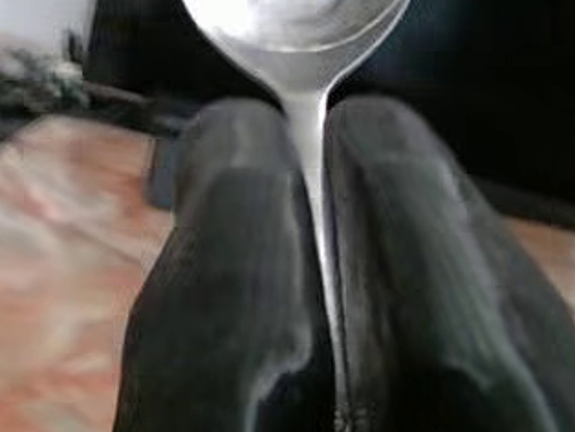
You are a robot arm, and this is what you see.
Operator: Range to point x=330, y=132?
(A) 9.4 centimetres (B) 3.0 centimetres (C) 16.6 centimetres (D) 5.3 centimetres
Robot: A
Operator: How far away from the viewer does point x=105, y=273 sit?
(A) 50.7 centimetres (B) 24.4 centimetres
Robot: A
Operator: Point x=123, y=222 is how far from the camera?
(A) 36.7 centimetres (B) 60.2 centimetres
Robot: B
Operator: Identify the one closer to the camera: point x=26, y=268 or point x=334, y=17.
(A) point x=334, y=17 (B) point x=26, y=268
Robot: A
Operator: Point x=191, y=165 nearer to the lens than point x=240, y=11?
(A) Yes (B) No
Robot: A
